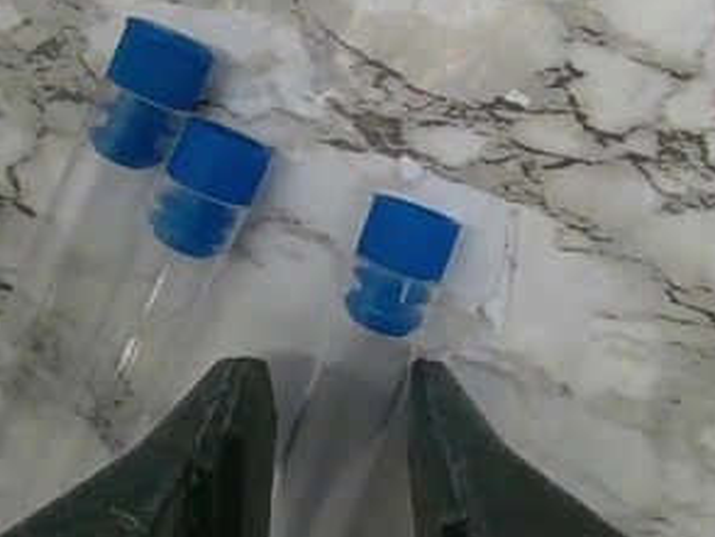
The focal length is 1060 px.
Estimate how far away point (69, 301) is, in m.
0.16
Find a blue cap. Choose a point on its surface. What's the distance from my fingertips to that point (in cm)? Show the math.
Where the fingertips would meet: at (336, 385), depth ≈ 14.9 cm
Blue cap: at (220, 159), depth ≈ 14.5 cm
Ahead = object depth − fingertip depth = 14.5 − 14.9 = -0.4 cm
Right of the fingertips ≈ -1.6 cm
Down from the fingertips ≈ -3.1 cm
Straight-line distance = √(ahead² + right² + down²) = √((-0.4)² + (-1.6)² + (-3.1)²) = 3.5 cm
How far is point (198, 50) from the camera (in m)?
0.15
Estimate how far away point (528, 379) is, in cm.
15.0
